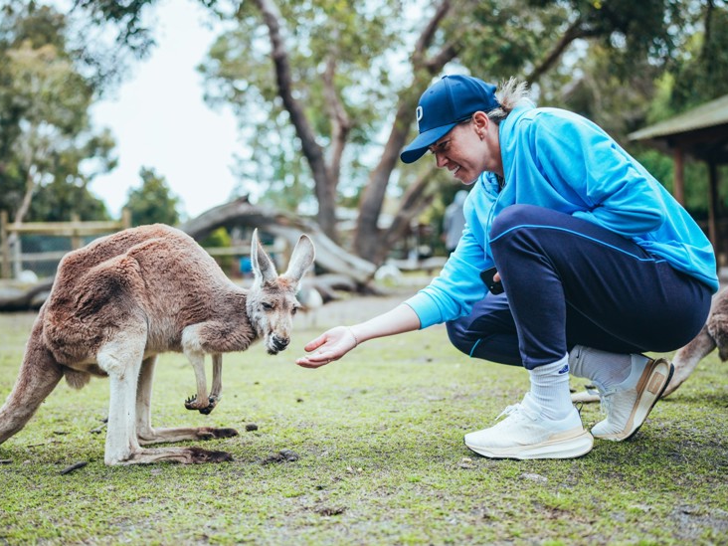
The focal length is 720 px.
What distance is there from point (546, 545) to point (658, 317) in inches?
32.7

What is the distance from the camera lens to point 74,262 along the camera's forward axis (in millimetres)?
2320

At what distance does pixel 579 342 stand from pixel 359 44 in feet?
35.3

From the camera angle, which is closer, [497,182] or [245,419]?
[497,182]

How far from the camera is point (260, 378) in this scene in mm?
3871

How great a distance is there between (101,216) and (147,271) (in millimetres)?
25306

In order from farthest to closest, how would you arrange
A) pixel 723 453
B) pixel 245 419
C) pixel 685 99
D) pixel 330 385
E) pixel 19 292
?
pixel 685 99 > pixel 19 292 > pixel 330 385 > pixel 245 419 > pixel 723 453

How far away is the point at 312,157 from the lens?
12.3 m

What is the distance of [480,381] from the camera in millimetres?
3492

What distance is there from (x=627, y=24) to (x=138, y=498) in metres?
9.82

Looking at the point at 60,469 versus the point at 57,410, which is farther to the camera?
the point at 57,410

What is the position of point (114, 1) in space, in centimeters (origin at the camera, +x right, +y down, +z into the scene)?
(-241, -262, 686)

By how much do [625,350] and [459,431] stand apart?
60cm

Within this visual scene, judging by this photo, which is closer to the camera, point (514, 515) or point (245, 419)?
point (514, 515)

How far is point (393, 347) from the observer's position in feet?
17.4

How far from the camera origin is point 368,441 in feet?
7.59

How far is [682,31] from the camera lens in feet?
35.1

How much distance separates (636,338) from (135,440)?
151 centimetres

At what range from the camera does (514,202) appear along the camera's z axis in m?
2.08

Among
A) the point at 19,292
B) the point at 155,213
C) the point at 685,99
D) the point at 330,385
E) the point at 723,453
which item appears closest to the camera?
the point at 723,453

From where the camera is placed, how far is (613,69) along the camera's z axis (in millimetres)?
11446

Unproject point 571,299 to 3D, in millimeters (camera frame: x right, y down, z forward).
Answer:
(579, 75, 2027)

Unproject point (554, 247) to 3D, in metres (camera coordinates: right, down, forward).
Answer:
(0.50, -0.07, 1.92)
